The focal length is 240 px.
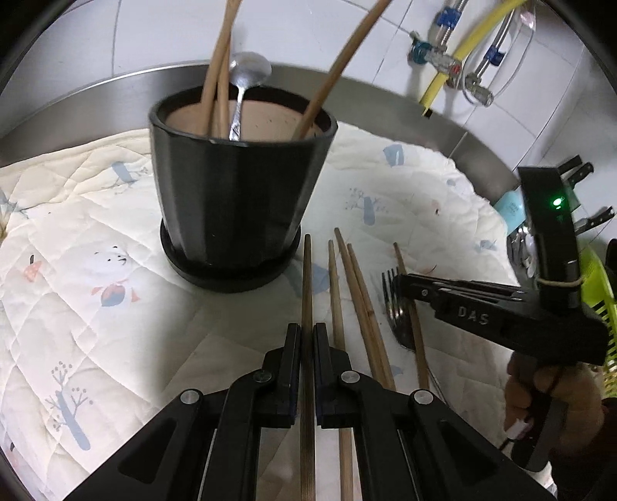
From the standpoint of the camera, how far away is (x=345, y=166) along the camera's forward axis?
0.287 meters

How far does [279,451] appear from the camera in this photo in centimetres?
11.0

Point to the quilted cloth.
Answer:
(85, 246)

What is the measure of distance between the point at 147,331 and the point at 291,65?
0.280m

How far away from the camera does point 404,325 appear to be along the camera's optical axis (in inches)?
7.23

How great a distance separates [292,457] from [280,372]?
0.077 metres

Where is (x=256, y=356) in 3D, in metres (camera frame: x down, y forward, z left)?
(0.056, 0.141, 0.033)

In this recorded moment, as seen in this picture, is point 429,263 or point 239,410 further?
point 429,263

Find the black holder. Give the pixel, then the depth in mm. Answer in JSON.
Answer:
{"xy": [239, 180], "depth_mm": 90}

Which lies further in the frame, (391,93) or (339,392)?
(391,93)

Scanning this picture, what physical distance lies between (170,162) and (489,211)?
18.61 inches

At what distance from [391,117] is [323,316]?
1.055 ft

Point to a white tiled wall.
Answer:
(308,34)

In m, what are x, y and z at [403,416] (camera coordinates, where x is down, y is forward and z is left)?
(0.049, 0.063, -0.031)

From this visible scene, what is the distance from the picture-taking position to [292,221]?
14.0 centimetres

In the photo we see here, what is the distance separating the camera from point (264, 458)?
0.105 m

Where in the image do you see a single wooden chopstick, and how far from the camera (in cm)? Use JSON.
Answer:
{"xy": [307, 292], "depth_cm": 17.0}

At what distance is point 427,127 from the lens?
1.136 feet

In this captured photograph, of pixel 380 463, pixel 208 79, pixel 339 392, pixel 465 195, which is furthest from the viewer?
pixel 465 195

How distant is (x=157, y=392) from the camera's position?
0.352 ft

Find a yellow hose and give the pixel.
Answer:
[458, 50]

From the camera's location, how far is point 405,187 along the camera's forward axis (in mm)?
308
